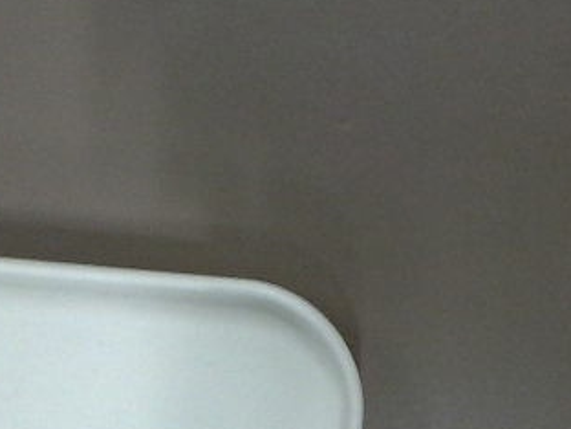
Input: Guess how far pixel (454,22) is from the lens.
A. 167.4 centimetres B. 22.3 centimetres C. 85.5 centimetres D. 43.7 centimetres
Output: B
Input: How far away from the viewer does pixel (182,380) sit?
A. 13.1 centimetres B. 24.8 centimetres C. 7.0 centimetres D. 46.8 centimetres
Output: B
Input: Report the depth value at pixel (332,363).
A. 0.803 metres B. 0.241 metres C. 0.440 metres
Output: B
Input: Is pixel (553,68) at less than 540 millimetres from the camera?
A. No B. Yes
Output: B
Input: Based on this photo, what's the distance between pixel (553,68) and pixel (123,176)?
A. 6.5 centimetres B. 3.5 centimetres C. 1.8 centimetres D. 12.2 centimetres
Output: D
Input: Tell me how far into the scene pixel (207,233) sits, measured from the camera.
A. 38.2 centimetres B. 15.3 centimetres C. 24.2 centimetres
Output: C
